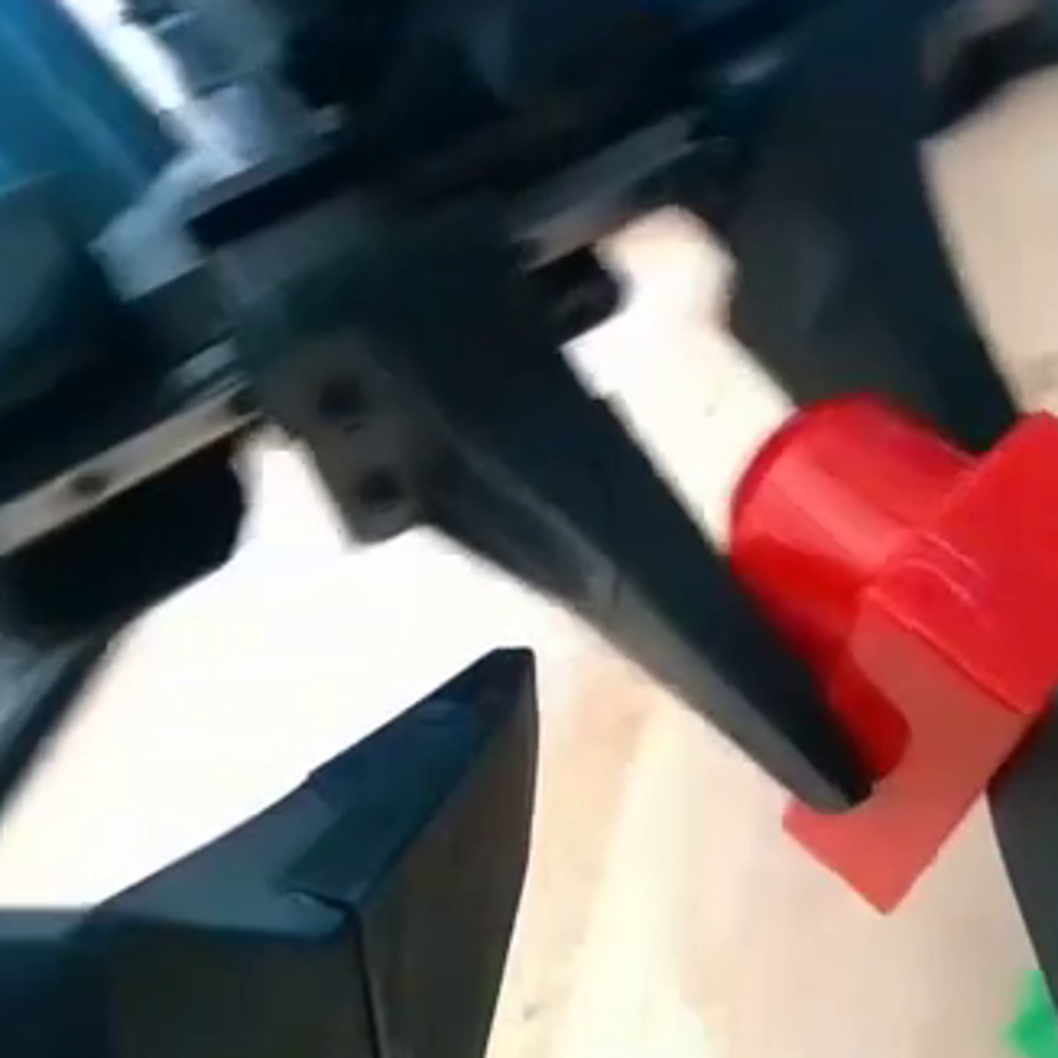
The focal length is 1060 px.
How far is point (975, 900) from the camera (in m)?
0.249
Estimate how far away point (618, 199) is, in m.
0.138
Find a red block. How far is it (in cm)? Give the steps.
Pixel: (939, 569)
Edges: (745, 485), (1039, 710)
Span in the image = √((1039 − 745)² + (710 − 485)²) = 370 px
Physical span ≈ 3.6 cm
Distance from the camera = focal length × physical span / span in the image = 1060 × 3.6 / 370 = 10.3 cm
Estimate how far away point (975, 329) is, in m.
0.130
